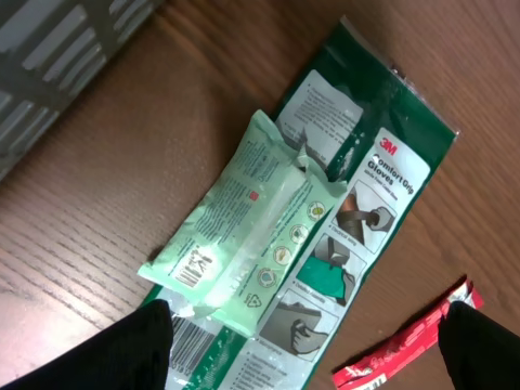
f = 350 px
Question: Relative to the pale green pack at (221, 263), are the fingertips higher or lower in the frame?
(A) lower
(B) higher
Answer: A

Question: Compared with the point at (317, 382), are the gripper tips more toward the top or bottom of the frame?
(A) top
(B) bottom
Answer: A

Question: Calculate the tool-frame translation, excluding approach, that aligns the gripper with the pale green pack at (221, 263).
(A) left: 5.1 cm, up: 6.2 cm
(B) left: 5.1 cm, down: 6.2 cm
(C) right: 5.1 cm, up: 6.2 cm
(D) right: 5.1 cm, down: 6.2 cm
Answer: B

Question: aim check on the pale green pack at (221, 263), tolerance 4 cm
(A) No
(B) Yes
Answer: A

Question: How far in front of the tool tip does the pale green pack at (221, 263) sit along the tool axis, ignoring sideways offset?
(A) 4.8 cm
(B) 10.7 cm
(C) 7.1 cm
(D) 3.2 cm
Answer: B

